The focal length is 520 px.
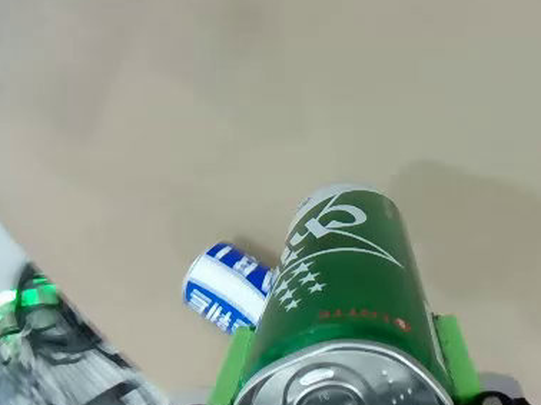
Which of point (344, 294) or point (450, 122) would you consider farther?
point (450, 122)

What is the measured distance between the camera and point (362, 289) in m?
0.109

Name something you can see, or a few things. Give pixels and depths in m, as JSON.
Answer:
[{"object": "green can", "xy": [344, 311], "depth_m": 0.101}, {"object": "blue can", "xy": [225, 286], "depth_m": 0.323}]

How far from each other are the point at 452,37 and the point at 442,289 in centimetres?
15.4

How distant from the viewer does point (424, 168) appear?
30.5 cm

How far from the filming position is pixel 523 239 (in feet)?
0.925

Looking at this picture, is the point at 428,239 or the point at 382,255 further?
the point at 428,239

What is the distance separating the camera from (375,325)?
3.79 inches

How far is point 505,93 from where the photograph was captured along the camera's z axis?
0.889ft

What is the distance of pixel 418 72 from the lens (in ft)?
0.934

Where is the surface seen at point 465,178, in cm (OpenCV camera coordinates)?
(11.6, -1.4, 29.5)

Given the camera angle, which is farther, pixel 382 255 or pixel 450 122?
pixel 450 122

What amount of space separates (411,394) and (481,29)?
0.235 m

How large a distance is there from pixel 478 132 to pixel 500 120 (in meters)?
0.015

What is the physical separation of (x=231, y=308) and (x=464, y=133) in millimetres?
177

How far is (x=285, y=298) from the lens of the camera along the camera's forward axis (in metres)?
0.117

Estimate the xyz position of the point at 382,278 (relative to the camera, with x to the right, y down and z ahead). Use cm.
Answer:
(2.5, 1.7, 11.5)

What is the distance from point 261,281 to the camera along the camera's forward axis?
1.049 feet
